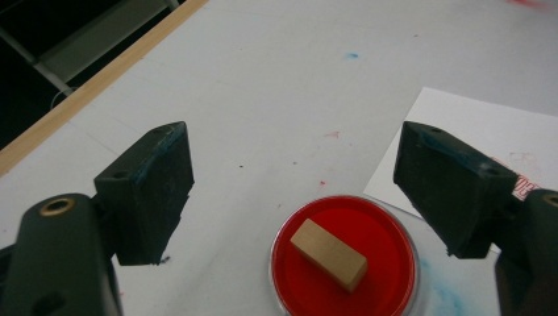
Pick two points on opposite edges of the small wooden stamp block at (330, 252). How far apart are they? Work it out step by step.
True span ≈ 1.5 cm
Opposite edges: (320, 265), (341, 240)
Span in pixels = √((341 - 320)² + (265 - 240)²) = 33 px
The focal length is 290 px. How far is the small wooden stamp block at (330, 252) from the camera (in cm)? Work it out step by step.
Distance = focal length · true span / span in pixels = 290 · 1.5 / 33 = 13.2 cm
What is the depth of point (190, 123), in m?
0.27
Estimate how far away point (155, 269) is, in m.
0.20
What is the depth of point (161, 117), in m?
0.29
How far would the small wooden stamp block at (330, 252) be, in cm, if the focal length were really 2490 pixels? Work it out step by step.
Distance = focal length · true span / span in pixels = 2490 · 1.5 / 33 = 113.2 cm
